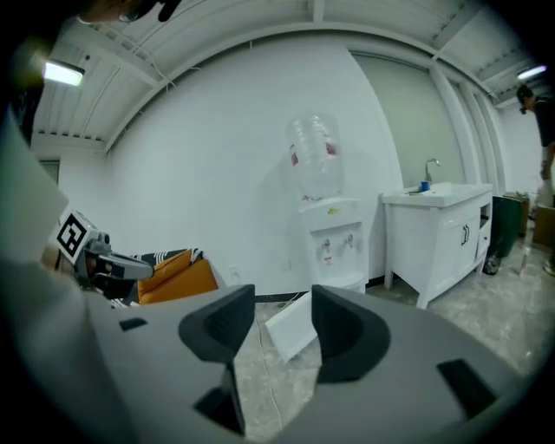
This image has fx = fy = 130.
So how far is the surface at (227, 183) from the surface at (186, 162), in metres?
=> 0.504 metres.
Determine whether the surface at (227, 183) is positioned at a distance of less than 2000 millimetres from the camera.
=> Yep.
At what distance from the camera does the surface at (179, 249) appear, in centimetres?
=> 119.8 centimetres.
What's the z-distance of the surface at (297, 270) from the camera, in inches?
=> 41.3 inches.
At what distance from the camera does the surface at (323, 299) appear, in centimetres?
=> 9.0 centimetres.
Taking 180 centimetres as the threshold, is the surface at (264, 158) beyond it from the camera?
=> Nope.
